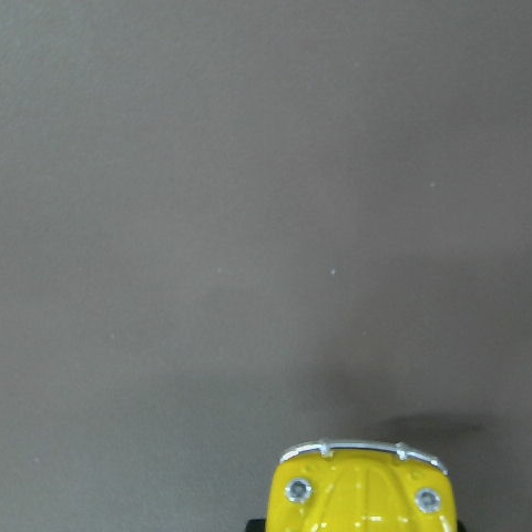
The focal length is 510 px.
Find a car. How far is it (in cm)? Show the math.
Pixel: (333, 484)
Edges: (272, 486), (451, 486)
Span in pixels = 451 - 272 = 179 px
True span ≈ 4.4 cm
Depth = focal length * true span / span in pixels = 510 * 4.4 / 179 = 12.5 cm
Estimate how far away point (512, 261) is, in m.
0.15
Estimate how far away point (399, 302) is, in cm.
16.0
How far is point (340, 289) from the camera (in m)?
0.16
